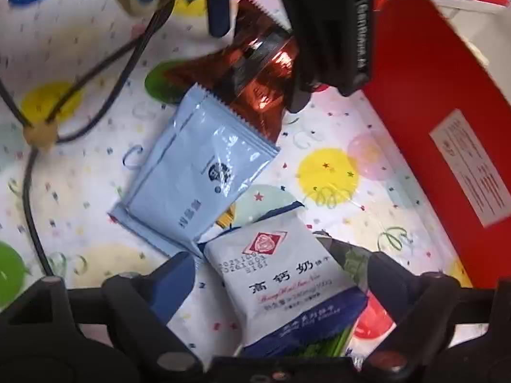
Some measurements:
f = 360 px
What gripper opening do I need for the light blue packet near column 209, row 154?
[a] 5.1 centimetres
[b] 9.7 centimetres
a
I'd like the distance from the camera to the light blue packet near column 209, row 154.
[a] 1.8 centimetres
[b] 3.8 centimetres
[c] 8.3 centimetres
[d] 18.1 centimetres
d
